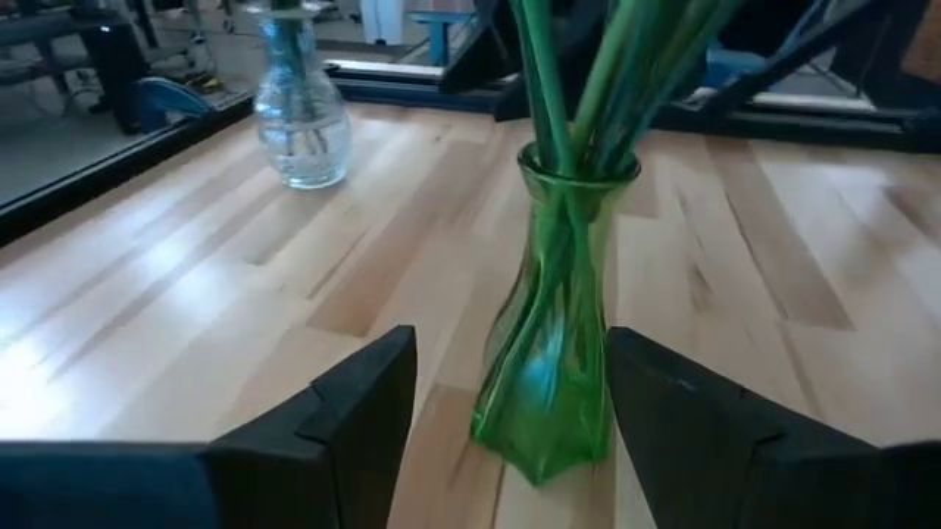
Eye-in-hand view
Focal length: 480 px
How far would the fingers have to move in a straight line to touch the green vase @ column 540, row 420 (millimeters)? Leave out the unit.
89
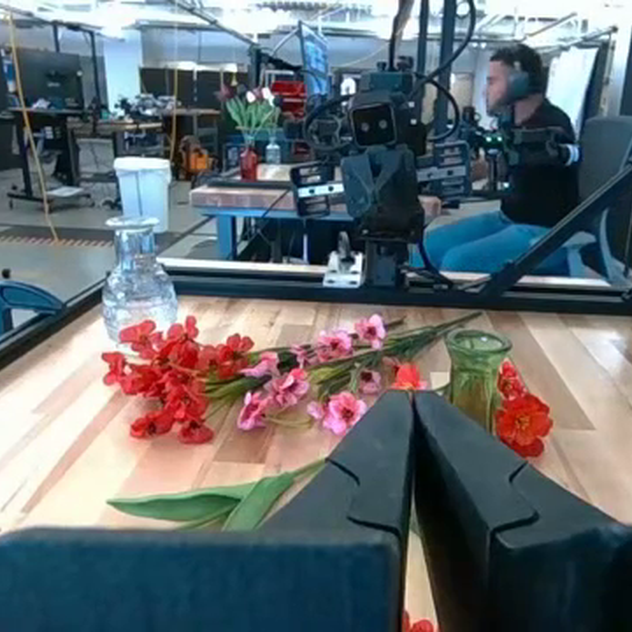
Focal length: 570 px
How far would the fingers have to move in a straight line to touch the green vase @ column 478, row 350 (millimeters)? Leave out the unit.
203
